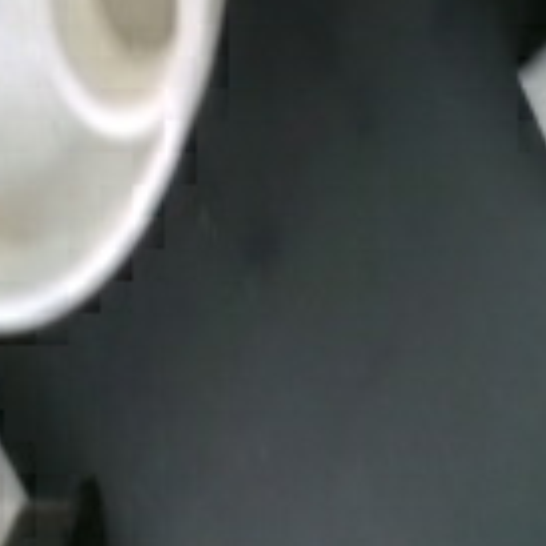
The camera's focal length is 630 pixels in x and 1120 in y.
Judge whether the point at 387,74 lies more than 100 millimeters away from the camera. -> Yes.
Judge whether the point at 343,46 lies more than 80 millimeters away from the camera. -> Yes.
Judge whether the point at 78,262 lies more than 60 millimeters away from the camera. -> Yes.
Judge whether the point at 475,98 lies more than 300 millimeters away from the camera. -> No.
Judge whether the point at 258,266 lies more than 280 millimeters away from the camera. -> No.
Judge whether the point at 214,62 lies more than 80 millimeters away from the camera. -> Yes.
